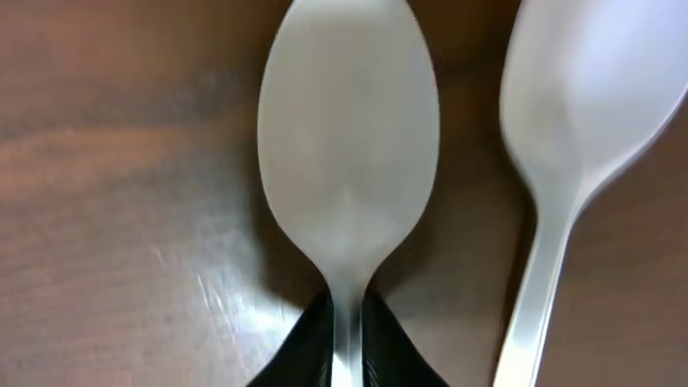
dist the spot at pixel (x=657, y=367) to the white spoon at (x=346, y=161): 4.3 inches
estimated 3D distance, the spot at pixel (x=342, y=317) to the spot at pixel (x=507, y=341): 2.0 inches
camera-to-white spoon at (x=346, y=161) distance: 3.1 inches
